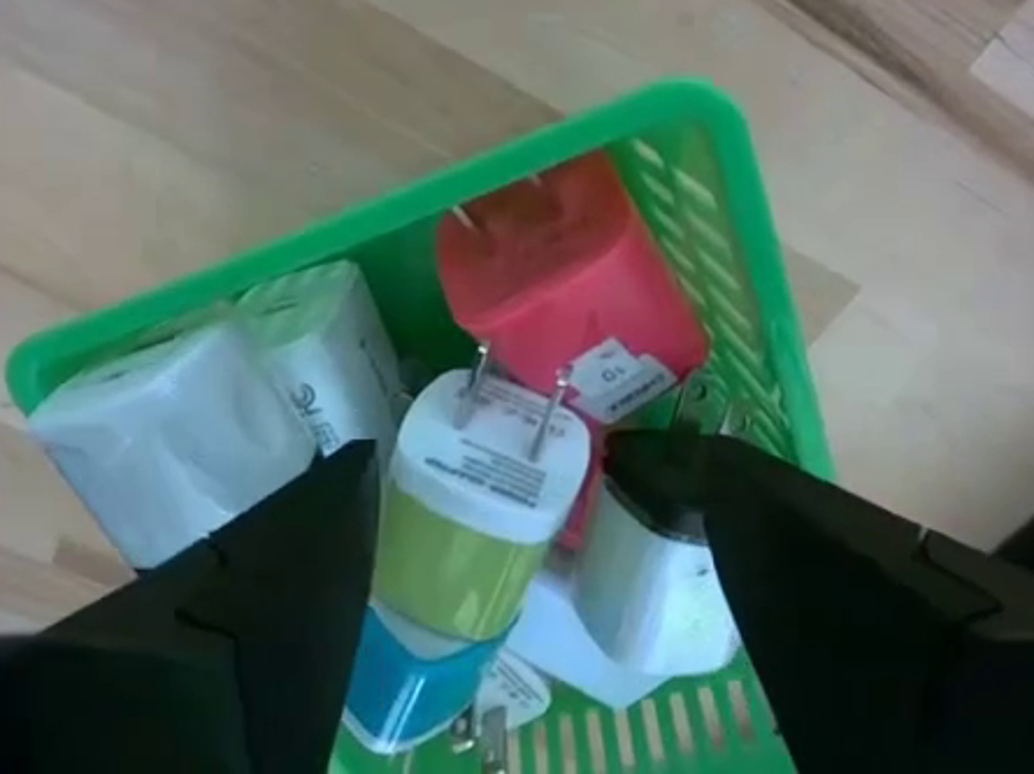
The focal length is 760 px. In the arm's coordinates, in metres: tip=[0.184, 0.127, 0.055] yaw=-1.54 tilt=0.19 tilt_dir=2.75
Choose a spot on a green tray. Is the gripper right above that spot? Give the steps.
Green tray: pixel (747, 194)
Going straight down, the gripper lands at: (558, 409)
Offset right in the picture ≈ 0.022 m
Offset up in the picture ≈ 0.039 m
Picture right, in the arm's axes = (cos(yaw), sin(yaw)) = (cos(-1.54), sin(-1.54)) = (0.031, -1.000)
Picture up, in the arm's axes = (-sin(yaw), cos(yaw)) = (1.000, 0.031)
Move = offset right · picture right + offset up · picture up = 0.022 · (0.031, -1.000) + 0.039 · (1.000, 0.031) = (0.040, -0.021) m
New position = tip + move = (0.184, 0.127) + (0.040, -0.021) = (0.224, 0.106) m
Length of the move = √(0.040² + (-0.021)²) = 0.045 m
Lined up (within 0.02 m)? 0.045 ≥ 0.02, so no
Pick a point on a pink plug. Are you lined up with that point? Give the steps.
Pink plug: pixel (547, 275)
Going straight down, the gripper lands at: (558, 409)
Offset right in the picture ≈ -0.002 m
Offset up in the picture ≈ 0.021 m
Picture right, in the arm's axes = (cos(yaw), sin(yaw)) = (cos(-1.54), sin(-1.54)) = (0.031, -1.000)
Picture up, in the arm's axes = (-sin(yaw), cos(yaw)) = (1.000, 0.031)
Move = offset right · picture right + offset up · picture up = -0.002 · (0.031, -1.000) + 0.021 · (1.000, 0.031) = (0.021, 0.003) m
New position = tip + move = (0.184, 0.127) + (0.021, 0.003) = (0.205, 0.130) m
Length of the move = √(0.021² + 0.003²) = 0.021 m
Lined up (within 0.02 m)? 0.021 ≥ 0.02, so no
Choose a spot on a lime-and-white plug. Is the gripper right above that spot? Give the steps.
Lime-and-white plug: pixel (489, 517)
Going straight down, the gripper lands at: (558, 409)
Offset right in the picture ≈ -0.010 m
Offset up in the picture ≈ -0.010 m
Picture right, in the arm's axes = (cos(yaw), sin(yaw)) = (cos(-1.54), sin(-1.54)) = (0.031, -1.000)
Picture up, in the arm's axes = (-sin(yaw), cos(yaw)) = (1.000, 0.031)
Move = offset right · picture right + offset up · picture up = -0.010 · (0.031, -1.000) + (-0.010) · (1.000, 0.031) = (-0.010, 0.010) m
New position = tip + move = (0.184, 0.127) + (-0.010, 0.010) = (0.174, 0.137) m
Length of the move = √((-0.010)² + 0.010²) = 0.014 m
Lined up (within 0.02 m)? 0.014 < 0.02, so yes
